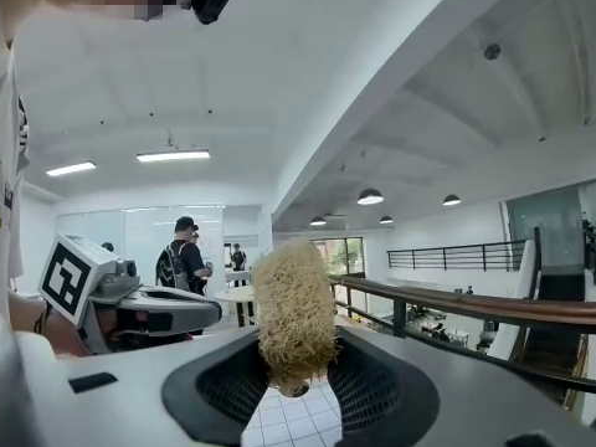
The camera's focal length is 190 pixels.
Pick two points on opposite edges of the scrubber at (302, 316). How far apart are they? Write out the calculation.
Real span ≈ 4.2 cm
Endpoints: (257, 321), (336, 313)
Span in pixels = √((336 - 257)² + (321 - 313)²) = 79 px
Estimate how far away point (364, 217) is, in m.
6.93
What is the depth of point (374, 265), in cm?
740.7
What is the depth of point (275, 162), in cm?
368.1
